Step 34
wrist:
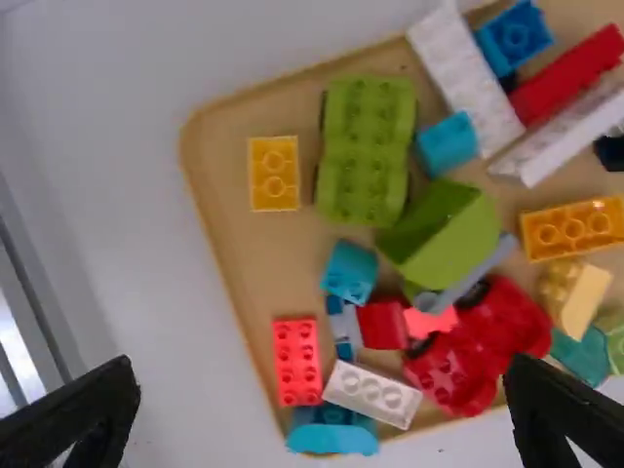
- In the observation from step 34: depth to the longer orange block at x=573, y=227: 241 millimetres.
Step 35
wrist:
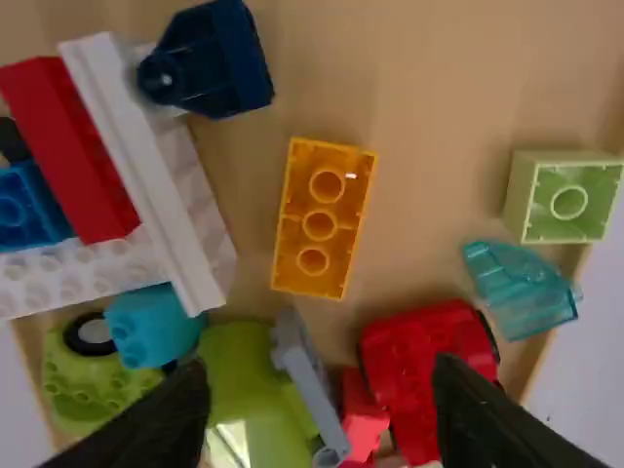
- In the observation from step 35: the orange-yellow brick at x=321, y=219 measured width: 32 millimetres.
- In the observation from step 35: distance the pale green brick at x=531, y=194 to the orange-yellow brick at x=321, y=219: 79 millimetres.
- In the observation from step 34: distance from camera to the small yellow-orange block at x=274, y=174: 247 millimetres.
